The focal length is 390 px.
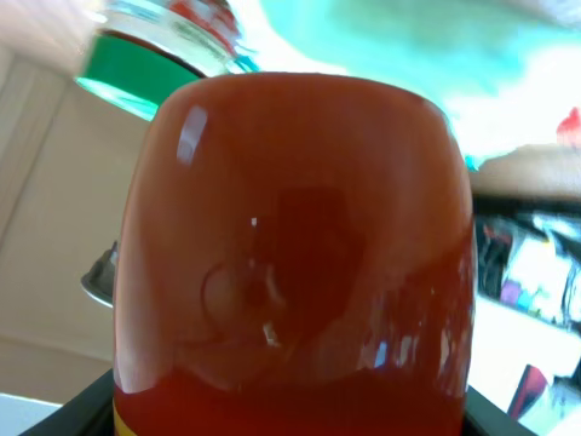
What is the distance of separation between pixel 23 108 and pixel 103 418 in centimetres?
96.9

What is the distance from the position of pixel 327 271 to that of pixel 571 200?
1.217 feet

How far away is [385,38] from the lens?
12.1 cm

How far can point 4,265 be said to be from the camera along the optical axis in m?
0.87

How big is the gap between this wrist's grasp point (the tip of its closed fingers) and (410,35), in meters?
0.10

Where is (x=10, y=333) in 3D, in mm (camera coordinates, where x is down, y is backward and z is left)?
(270, -893, 653)

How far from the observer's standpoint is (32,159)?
2.774ft

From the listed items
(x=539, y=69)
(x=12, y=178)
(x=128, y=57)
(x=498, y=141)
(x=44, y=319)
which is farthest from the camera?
(x=44, y=319)

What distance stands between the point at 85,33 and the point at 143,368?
480 millimetres

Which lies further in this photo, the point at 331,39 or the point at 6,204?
the point at 6,204

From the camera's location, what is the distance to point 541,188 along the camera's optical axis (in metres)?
0.35

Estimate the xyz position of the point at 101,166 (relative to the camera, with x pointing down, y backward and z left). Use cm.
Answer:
(-11.8, -89.0, 43.6)

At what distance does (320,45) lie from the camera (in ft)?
0.41

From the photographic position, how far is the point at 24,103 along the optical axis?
2.688ft

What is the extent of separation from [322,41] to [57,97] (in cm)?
90.4

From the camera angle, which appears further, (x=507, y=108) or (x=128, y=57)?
(x=128, y=57)

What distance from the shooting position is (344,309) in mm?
60

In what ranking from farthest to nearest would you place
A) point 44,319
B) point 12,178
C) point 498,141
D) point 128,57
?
1. point 44,319
2. point 12,178
3. point 128,57
4. point 498,141

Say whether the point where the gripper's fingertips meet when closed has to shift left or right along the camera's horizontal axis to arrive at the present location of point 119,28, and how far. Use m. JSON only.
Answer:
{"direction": "left", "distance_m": 0.073}

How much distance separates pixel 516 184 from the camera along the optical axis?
0.36m

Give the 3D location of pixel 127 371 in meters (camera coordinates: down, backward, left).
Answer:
(0.026, -0.065, 0.027)

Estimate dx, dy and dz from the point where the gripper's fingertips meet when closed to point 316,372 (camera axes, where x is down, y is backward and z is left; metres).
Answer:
(-0.011, 0.036, -0.006)

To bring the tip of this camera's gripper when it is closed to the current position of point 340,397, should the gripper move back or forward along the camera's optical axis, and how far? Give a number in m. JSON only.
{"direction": "back", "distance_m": 0.036}

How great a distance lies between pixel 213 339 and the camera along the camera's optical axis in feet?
0.20

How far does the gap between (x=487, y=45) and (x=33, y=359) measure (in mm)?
1118

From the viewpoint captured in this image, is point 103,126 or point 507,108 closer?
point 507,108

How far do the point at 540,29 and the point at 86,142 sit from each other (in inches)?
36.86
